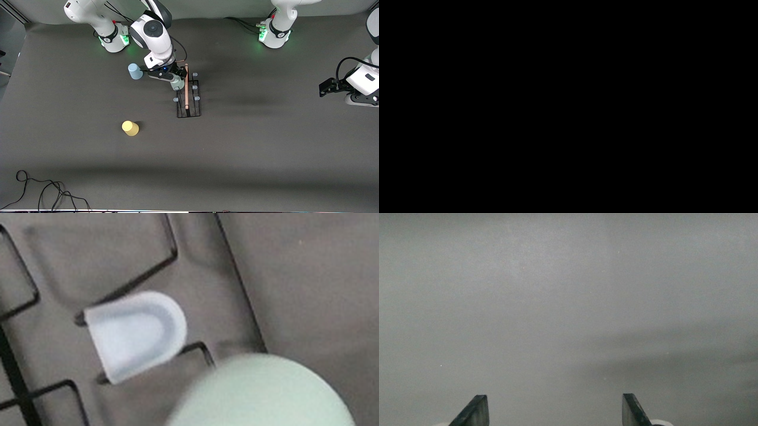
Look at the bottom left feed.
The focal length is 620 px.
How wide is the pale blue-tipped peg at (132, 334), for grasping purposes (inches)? The pale blue-tipped peg at (132, 334): about 1.0in.
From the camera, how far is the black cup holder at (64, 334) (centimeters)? The camera is 32.4cm from the black cup holder at (64, 334).
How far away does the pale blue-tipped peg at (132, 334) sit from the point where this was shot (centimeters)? Depth: 16.0cm.
